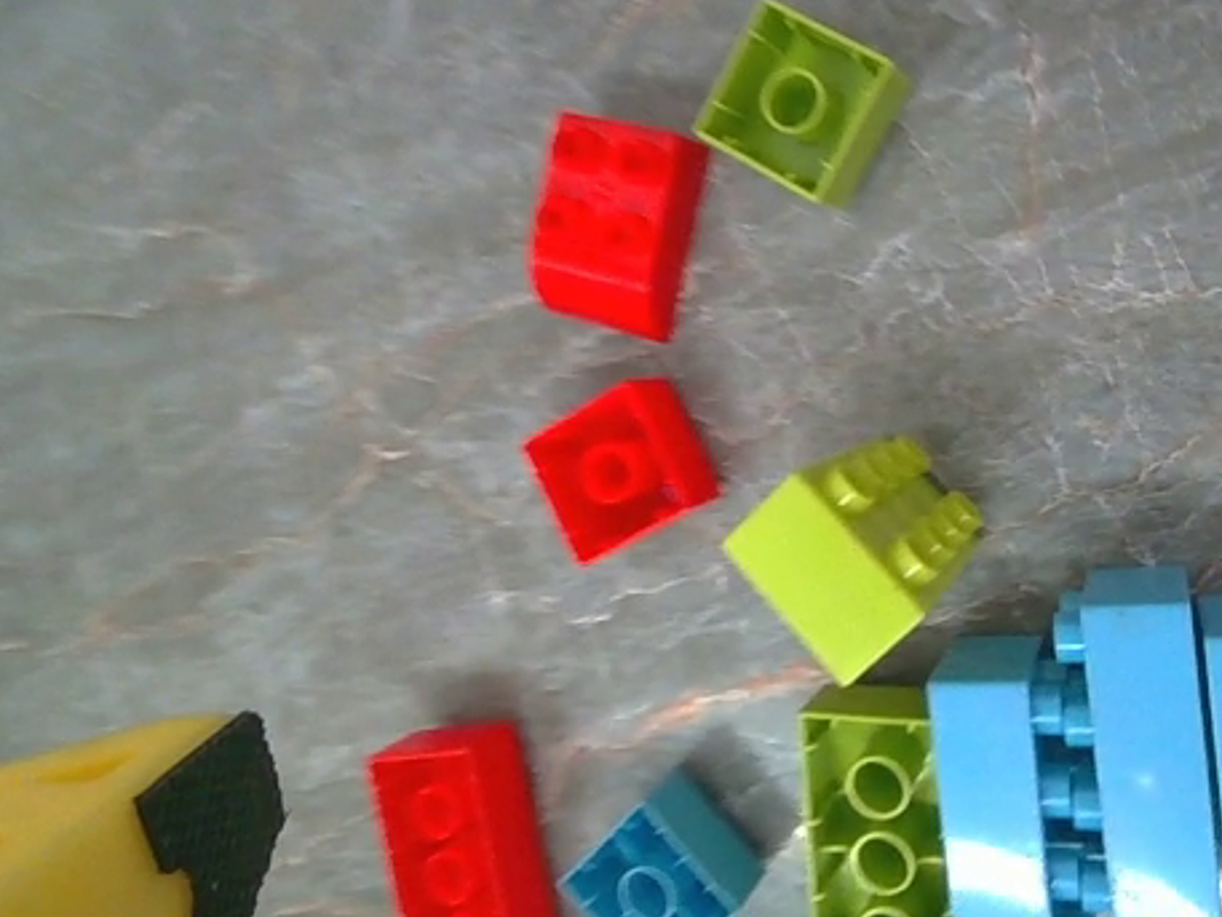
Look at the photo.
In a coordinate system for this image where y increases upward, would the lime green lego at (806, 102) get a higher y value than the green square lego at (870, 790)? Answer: Yes
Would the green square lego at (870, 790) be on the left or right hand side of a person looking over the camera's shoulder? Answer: Right
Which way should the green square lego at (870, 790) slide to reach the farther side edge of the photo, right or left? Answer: Left
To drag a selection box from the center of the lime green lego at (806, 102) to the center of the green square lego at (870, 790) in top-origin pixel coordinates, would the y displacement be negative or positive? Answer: Positive
